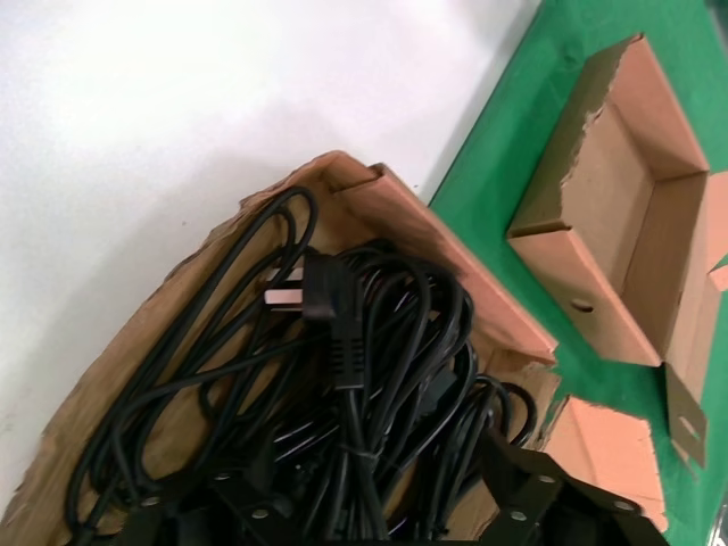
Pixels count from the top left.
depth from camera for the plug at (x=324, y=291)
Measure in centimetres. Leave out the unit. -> 20.5
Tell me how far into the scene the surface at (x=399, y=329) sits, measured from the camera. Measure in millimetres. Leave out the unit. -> 240
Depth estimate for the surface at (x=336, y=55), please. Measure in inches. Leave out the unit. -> 11.1
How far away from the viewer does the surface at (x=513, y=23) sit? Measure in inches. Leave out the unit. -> 15.7
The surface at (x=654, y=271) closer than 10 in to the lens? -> Nope.
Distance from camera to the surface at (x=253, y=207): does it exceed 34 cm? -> Nope.
